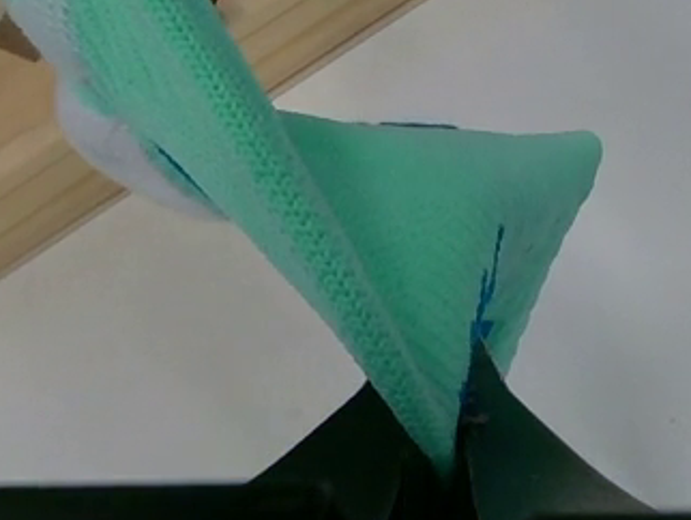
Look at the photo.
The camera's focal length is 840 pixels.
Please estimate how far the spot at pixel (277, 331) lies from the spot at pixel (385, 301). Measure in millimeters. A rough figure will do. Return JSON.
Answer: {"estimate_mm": 267}
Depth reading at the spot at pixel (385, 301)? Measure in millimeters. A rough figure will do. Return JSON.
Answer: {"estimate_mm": 94}
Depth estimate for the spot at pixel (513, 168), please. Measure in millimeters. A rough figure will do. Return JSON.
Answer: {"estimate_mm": 125}
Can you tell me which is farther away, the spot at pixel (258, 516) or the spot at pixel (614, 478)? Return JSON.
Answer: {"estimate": "spot at pixel (614, 478)"}
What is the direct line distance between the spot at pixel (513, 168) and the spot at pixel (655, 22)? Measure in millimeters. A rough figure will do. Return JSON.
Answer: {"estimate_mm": 279}
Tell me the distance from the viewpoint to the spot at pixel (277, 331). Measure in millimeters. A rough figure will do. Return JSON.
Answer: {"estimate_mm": 358}
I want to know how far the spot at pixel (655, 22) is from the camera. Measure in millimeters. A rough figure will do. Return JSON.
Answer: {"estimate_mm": 362}
